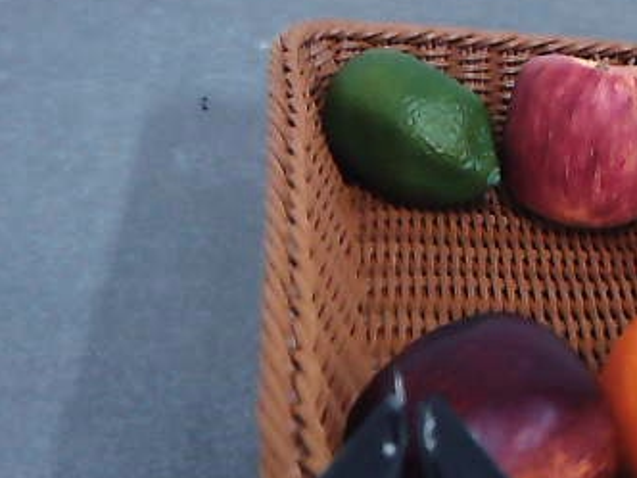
The 3D distance between the point at <586, 6> and the point at <551, 225> comes to 332 mm.
Of the pair the point at <586, 6> and the point at <279, 116>, the one farther out is the point at <586, 6>.
The range from the camera to the point at <446, 16> is 597 mm.
A straight line from the point at <446, 16> to the point at <380, 296> would be 331 mm long.
